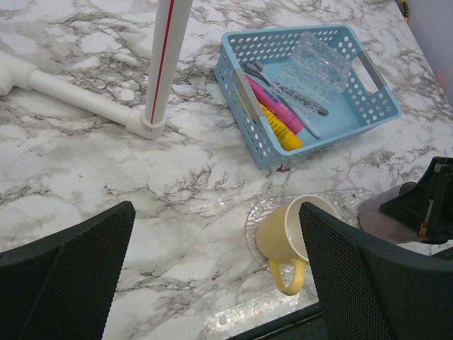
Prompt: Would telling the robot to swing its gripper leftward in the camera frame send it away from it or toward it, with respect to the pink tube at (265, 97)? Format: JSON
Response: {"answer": "away from it"}

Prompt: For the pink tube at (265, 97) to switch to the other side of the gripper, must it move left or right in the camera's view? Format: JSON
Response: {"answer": "left"}

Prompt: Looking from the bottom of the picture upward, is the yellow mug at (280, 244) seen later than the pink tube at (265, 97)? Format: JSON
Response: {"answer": "no"}

